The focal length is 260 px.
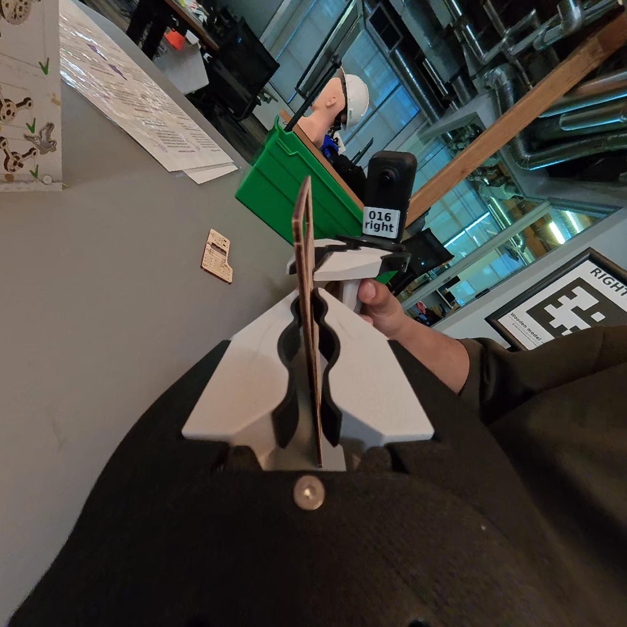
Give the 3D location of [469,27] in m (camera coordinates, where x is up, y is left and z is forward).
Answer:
(3.362, -1.828, 3.090)

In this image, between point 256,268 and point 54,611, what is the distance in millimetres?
265

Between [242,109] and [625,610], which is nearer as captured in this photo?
[625,610]

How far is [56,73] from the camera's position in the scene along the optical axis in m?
0.134

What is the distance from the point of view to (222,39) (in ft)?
7.810

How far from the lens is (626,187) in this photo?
247.3 cm

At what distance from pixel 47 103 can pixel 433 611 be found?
0.238 metres

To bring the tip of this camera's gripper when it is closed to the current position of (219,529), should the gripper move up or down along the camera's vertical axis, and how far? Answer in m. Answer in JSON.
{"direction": "down", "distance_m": 0.052}

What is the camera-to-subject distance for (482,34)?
10.350 ft

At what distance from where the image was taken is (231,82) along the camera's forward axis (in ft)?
8.082

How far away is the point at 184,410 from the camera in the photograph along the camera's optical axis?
6.9 cm

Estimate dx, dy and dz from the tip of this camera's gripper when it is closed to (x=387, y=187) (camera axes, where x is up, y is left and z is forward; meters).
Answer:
(0.109, -0.073, 0.105)

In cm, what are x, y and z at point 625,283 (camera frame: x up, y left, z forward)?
(7.4, -78.3, 66.0)

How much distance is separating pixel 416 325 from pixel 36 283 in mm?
338

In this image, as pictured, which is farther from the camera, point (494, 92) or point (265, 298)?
point (494, 92)

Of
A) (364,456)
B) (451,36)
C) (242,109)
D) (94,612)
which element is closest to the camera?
(94,612)

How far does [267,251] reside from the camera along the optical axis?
0.335 metres

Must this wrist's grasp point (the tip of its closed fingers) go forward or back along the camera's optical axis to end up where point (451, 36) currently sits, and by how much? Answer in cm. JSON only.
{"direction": "forward", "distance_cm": 355.3}

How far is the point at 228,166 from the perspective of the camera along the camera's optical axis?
42.3 centimetres

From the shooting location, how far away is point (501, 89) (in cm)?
294.7

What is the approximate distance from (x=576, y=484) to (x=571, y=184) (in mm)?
4367

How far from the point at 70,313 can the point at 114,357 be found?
0.028 meters

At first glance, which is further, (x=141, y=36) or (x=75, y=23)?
(x=141, y=36)

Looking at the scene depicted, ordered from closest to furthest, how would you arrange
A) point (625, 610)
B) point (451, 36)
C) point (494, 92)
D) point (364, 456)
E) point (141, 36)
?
point (364, 456), point (625, 610), point (141, 36), point (494, 92), point (451, 36)

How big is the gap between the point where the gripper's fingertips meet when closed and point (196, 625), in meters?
0.131

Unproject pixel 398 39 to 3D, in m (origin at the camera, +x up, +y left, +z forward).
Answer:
(4.880, -1.516, 4.688)

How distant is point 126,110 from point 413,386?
1.289ft
